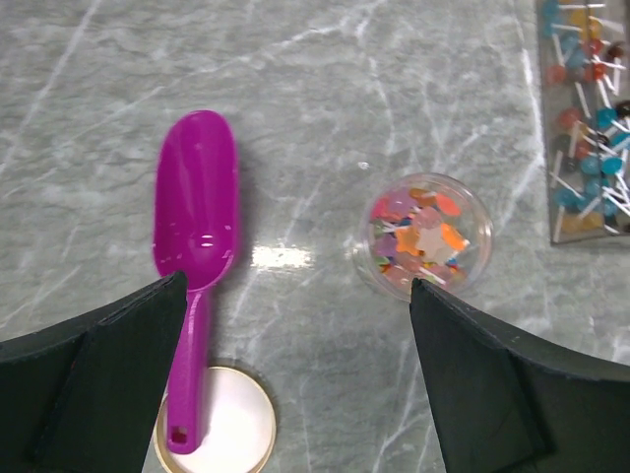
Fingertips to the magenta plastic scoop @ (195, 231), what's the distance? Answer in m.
~0.151 meters
